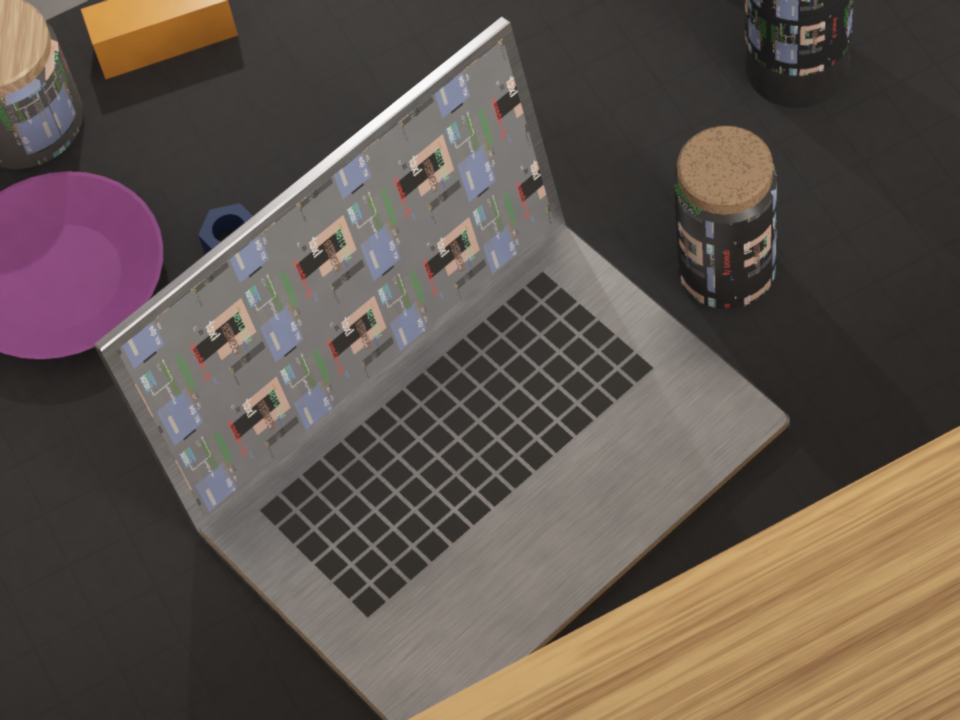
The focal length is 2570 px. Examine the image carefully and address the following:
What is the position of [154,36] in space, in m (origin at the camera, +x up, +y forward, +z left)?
(0.242, 1.923, 0.243)

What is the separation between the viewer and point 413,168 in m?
1.679

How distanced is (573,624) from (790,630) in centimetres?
18.7

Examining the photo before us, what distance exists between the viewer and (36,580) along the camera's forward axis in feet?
5.715

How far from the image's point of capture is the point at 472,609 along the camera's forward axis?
1688 mm

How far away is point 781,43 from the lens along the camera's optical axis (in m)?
1.810

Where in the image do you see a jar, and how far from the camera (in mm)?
(726, 217), 1692 mm

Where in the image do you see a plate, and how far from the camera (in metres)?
[72,262], 1.861 metres

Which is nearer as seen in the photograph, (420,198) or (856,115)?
(420,198)

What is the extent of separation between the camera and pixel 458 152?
5.584ft

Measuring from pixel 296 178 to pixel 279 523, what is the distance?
0.940 ft

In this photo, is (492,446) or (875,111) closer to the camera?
(492,446)

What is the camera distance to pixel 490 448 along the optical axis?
1744 mm

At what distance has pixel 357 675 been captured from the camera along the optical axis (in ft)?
5.487

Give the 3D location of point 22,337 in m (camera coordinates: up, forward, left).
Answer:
(0.016, 1.825, 0.324)

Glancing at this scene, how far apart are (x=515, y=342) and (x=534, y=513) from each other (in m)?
0.132

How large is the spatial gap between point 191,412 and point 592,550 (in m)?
0.279

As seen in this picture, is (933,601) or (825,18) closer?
(933,601)

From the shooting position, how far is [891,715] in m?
1.773
